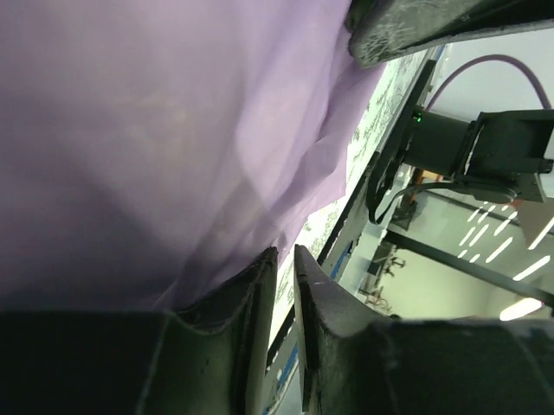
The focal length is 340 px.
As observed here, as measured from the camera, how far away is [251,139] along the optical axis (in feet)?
0.33

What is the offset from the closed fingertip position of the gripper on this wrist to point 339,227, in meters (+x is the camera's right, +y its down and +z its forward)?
(0.051, -0.003, 0.138)

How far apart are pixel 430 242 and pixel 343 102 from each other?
14.972 feet

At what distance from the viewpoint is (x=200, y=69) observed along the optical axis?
2.72 inches

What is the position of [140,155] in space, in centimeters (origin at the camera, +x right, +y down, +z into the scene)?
(-2.8, -1.0, 6.6)

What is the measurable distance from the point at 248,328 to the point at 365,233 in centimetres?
40.0

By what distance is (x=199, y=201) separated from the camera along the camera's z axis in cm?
9.0

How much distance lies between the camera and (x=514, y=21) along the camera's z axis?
101 mm

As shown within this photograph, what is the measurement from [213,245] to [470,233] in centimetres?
463.9

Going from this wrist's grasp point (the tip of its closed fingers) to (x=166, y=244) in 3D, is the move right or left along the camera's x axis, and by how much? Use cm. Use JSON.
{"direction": "left", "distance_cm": 2.7}

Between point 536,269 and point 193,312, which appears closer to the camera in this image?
point 193,312

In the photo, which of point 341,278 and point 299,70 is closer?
point 299,70

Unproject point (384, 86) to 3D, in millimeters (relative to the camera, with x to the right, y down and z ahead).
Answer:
(72, -86, 237)

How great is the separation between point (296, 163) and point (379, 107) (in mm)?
140

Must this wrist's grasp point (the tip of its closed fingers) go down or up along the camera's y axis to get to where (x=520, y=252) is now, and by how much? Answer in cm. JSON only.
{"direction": "down", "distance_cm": 50.2}

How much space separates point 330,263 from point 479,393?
275 mm

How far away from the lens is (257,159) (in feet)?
0.35

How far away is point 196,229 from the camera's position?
94mm

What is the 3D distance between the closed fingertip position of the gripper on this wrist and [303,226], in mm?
38

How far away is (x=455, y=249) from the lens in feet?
13.78

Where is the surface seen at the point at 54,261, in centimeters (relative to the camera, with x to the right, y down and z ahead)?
(-4.1, 1.0, 6.0)

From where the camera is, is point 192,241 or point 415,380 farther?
point 192,241

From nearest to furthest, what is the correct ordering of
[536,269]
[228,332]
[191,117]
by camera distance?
[228,332] < [191,117] < [536,269]

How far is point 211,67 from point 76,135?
3.2 cm

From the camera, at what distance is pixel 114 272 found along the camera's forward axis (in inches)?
2.93

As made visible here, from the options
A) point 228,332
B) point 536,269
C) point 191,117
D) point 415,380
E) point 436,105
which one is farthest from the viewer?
point 536,269

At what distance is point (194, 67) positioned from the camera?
0.07 metres
